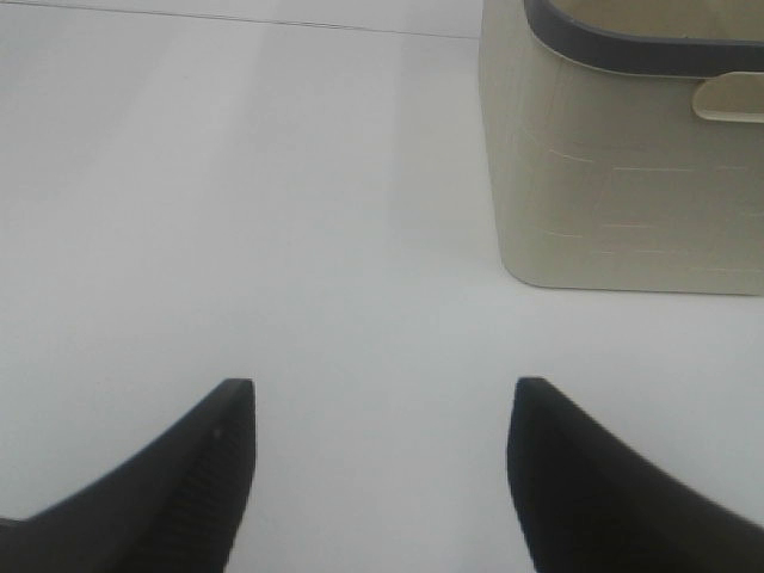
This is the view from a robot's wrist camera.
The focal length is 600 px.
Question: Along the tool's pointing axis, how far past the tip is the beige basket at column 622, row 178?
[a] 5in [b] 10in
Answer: b

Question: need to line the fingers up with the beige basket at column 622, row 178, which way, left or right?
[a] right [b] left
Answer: a

